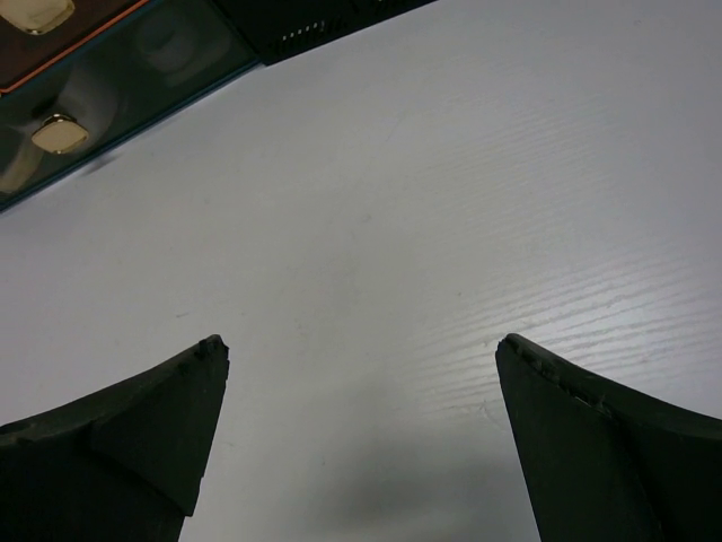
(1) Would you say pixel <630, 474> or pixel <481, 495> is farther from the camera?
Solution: pixel <481, 495>
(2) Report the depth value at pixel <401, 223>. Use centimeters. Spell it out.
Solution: twenty-seven centimetres
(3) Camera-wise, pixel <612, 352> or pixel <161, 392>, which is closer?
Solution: pixel <161, 392>
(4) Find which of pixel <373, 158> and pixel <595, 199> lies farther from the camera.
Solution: pixel <373, 158>
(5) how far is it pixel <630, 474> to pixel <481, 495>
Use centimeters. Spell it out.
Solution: sixteen centimetres
